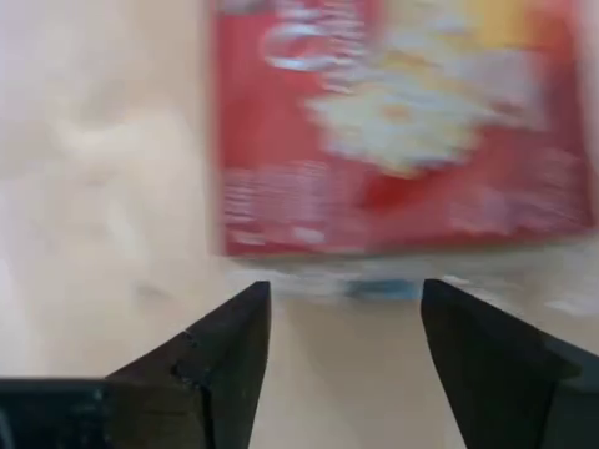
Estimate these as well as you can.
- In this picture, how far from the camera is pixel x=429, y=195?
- 0.105 m.
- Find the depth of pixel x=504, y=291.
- 0.110 m.
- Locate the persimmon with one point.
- Not in frame.
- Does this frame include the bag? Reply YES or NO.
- YES.
